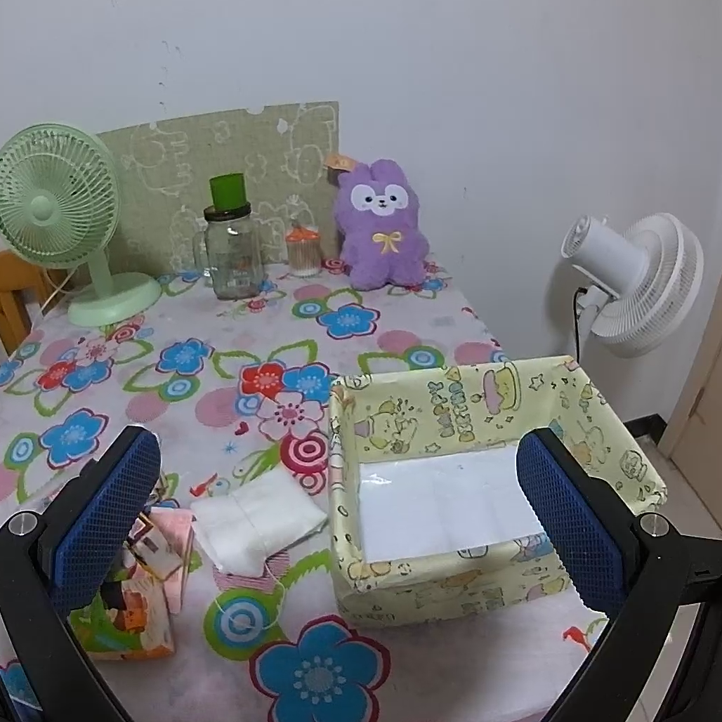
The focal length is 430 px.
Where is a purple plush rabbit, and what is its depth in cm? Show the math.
Position in the image: (385, 246)
Edge pixels: (341, 230), (418, 219)
Size in the image = sqrt((418 - 341)^2 + (230 - 219)^2) = 78 px
Physical size: about 12.1 cm
Depth = focal length * physical size / size in the image = 430 * 12.1 / 78 = 66.7 cm
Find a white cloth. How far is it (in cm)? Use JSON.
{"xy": [241, 528], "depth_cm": 26.7}
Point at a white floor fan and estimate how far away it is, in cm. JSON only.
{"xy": [647, 274], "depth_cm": 61.7}
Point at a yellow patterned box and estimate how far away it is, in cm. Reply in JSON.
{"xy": [463, 408], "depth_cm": 31.6}
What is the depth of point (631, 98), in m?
0.674
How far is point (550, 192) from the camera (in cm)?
76.4
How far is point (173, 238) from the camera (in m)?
0.745
